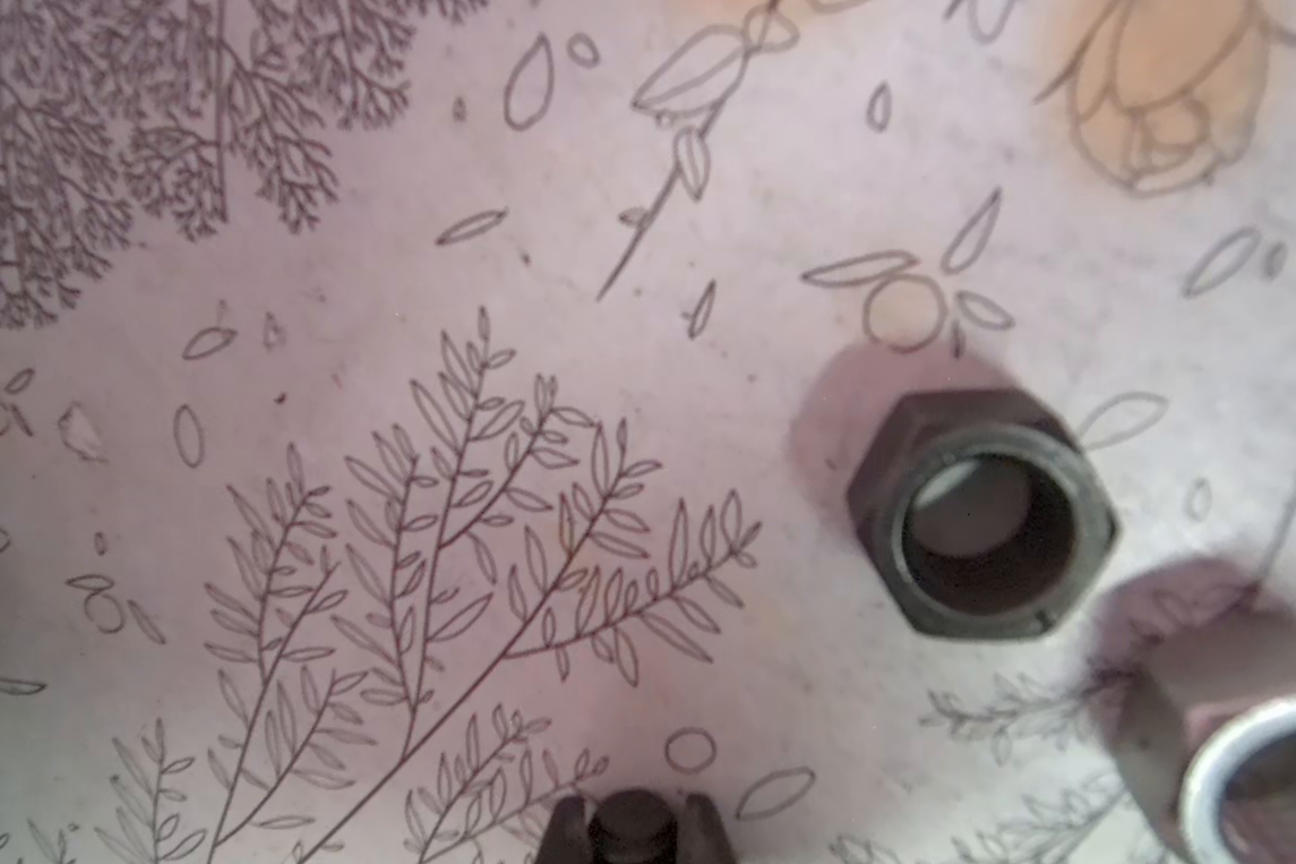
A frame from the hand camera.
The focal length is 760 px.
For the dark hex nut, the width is 0.8 inches.
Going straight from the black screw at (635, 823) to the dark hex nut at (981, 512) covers 2.0 inches.
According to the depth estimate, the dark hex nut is 3.0 inches from the camera.
